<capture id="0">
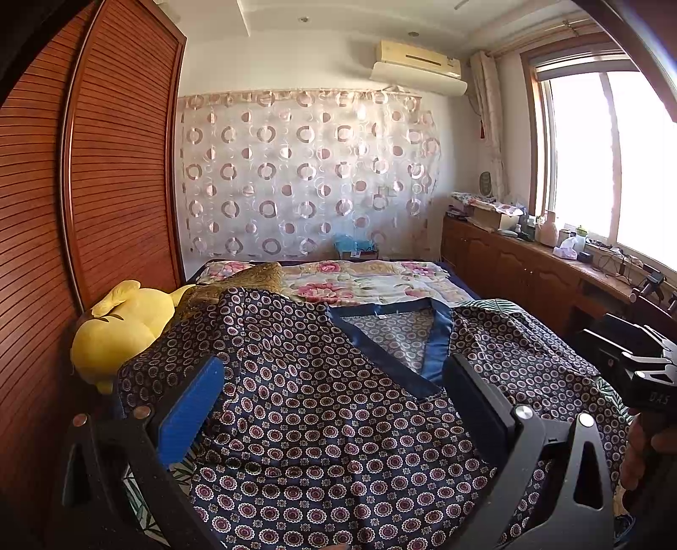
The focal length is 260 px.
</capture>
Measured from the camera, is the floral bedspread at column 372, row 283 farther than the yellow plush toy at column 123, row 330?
yes
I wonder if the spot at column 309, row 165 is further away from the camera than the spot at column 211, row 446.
yes
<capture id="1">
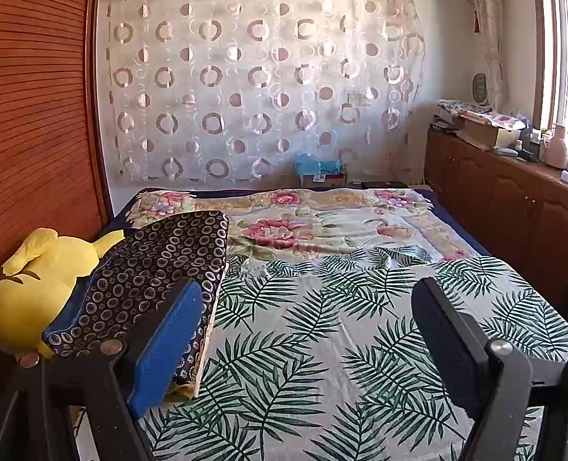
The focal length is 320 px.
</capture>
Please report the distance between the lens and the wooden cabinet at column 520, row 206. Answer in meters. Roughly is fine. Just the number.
1.3
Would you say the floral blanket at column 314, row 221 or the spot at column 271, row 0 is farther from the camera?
spot at column 271, row 0
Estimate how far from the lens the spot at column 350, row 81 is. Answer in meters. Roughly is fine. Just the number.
2.0
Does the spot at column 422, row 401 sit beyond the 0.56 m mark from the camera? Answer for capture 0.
no
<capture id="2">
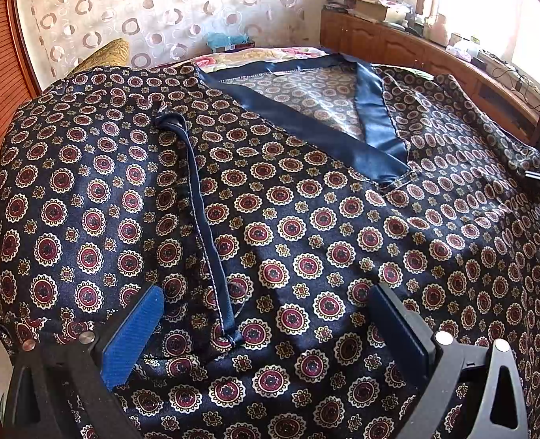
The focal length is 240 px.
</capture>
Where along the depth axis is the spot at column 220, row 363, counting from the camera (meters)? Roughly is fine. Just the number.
0.1
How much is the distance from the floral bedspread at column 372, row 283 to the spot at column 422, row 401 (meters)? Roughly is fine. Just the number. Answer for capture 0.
1.1
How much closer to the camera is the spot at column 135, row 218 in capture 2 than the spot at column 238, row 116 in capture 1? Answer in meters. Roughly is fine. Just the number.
1.9
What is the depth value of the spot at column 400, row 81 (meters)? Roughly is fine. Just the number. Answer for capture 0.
1.7
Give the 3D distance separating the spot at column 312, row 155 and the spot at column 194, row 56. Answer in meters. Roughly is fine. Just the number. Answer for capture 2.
2.0
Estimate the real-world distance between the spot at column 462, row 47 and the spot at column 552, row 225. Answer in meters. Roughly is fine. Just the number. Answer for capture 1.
1.6
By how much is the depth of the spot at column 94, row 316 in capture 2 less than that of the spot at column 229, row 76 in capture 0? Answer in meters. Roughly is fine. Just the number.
1.5
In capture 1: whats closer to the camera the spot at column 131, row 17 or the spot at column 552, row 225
spot at column 552, row 225
